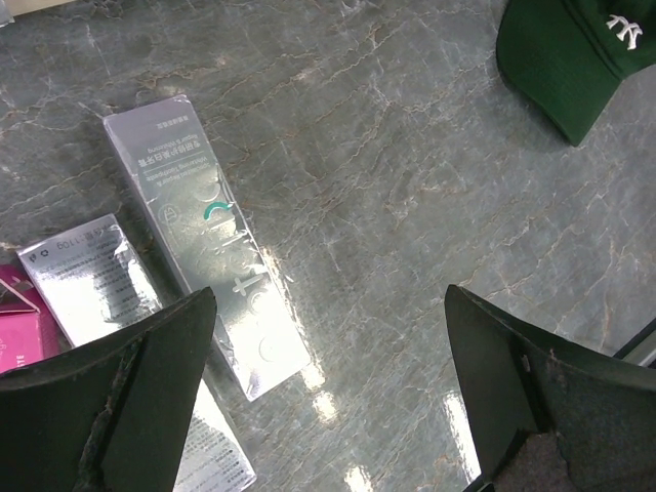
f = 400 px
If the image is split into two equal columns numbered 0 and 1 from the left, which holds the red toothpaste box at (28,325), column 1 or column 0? Column 0.
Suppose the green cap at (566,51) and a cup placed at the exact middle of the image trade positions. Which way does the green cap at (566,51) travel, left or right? Left.
